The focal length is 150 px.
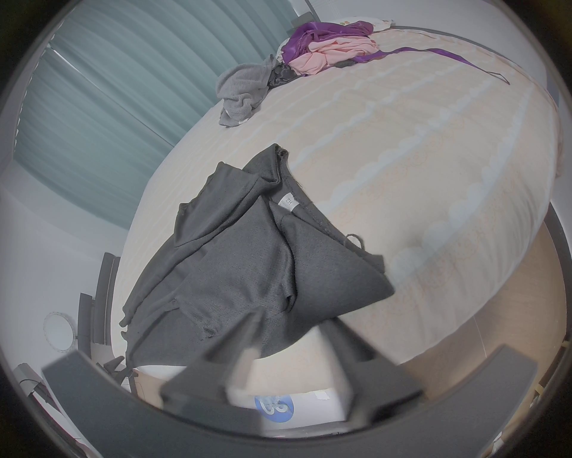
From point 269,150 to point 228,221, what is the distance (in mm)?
105

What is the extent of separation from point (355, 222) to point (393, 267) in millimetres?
43

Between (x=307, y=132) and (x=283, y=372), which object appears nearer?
(x=283, y=372)

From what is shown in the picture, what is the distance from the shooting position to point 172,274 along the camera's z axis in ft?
0.710

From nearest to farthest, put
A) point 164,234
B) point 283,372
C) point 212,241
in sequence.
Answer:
1. point 283,372
2. point 212,241
3. point 164,234

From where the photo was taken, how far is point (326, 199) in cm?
13.4

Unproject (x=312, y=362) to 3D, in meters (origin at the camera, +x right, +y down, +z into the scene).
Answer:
(0.019, 0.095, 0.089)

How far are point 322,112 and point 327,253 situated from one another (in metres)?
0.207

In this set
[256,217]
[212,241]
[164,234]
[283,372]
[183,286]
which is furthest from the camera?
[164,234]

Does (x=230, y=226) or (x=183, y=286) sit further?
(x=183, y=286)

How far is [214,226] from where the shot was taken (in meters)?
0.184

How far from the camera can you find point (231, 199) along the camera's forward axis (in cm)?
17.8

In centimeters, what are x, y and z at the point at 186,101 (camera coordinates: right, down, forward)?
(-89.4, -114.9, 98.4)

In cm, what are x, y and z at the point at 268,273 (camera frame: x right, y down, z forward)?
(-1.7, 4.2, 14.5)

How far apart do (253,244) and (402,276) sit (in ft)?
0.445

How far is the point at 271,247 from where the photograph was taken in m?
0.150

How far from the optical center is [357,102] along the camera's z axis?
16.8 cm

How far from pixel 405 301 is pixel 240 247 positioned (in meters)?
0.159

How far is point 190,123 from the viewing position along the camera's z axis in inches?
45.41

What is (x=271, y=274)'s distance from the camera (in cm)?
14.4

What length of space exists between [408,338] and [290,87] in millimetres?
498

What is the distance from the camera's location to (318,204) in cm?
13.7

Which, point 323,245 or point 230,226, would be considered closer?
point 323,245
